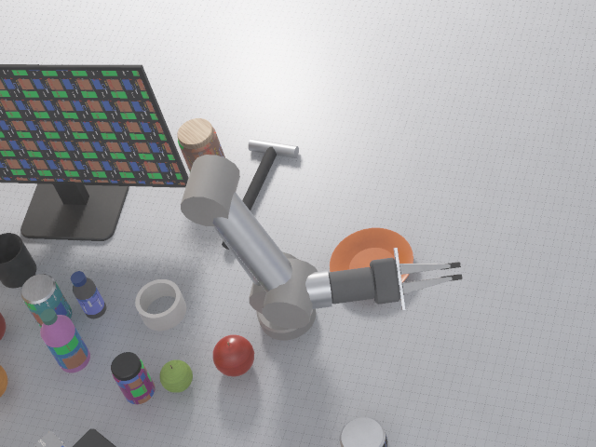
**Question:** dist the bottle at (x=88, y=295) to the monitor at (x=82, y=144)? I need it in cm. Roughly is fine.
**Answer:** 31 centimetres

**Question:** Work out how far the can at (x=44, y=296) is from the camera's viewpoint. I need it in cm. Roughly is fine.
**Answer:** 275 centimetres

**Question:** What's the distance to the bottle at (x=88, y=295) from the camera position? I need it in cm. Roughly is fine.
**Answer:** 277 centimetres

